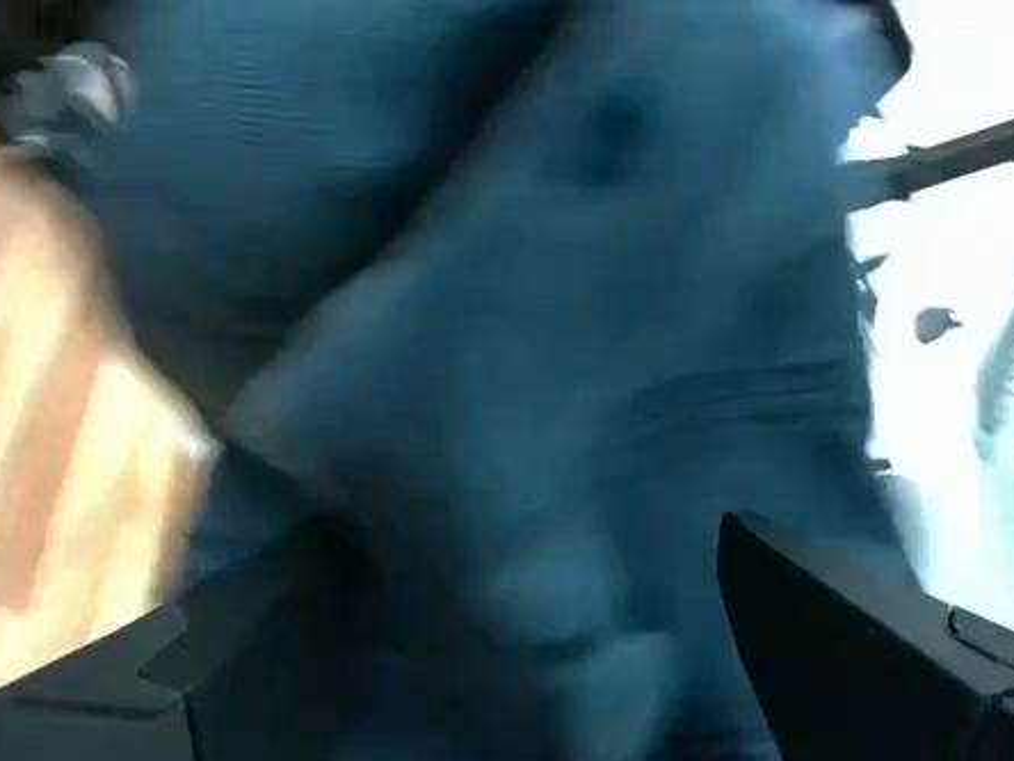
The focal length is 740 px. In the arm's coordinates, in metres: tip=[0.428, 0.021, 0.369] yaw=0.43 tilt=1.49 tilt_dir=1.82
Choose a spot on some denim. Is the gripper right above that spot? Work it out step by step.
Denim: pixel (576, 412)
Going straight down, the gripper lands: left of the image
Offset right in the image ≈ -0.019 m (as if seen from straight overhead; perspective puts the point's pixel right of the landing spot)
Offset up in the image ≈ 0.001 m
Image right, in the arm's axes = (cos(yaw), sin(yaw)) = (cos(0.43), sin(0.43)) = (0.909, 0.417)
Image up, in the arm's axes = (-sin(yaw), cos(yaw)) = (-0.417, 0.909)
Move = offset right × image right + offset up × image up = -0.019 × (0.909, 0.417) + 0.001 × (-0.417, 0.909) = (-0.018, -0.007) m
Goal = tip + move = (0.428, 0.021) + (-0.018, -0.007) = (0.410, 0.014) m
Distance to move = √((-0.018)² + (-0.007)²) = 0.019 m
Lined up (within 0.02 m)? 0.019 < 0.02, so yes
